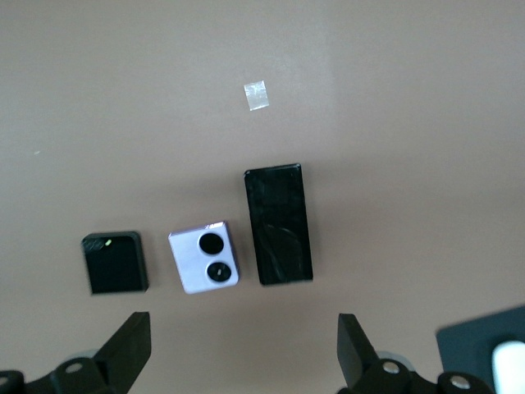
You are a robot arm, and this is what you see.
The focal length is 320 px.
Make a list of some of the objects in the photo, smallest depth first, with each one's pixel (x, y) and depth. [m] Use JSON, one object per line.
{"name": "clear tape piece", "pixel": [256, 94], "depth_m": 0.384}
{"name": "black smartphone", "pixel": [275, 194], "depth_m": 0.395}
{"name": "black smartphone", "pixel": [116, 263], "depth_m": 0.417}
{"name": "dark mouse pad", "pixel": [468, 346], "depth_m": 0.461}

